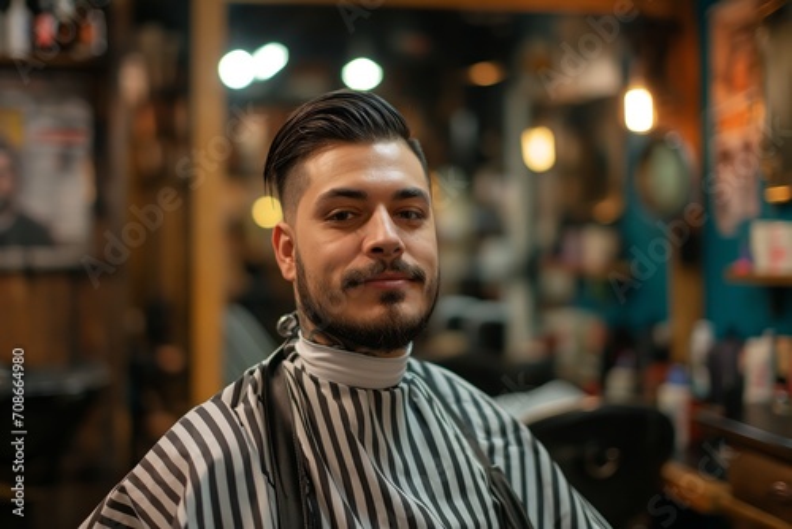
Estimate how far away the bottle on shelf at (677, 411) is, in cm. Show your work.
Opposite edges: (677, 364), (677, 452)
True size ≈ 31.4 cm
Apparent size = 452 − 364 = 88 px
Focal length ≈ 880 px
Distance from the camera = focal length × true size ÷ apparent size = 880 × 31.4 ÷ 88 = 314.0 cm
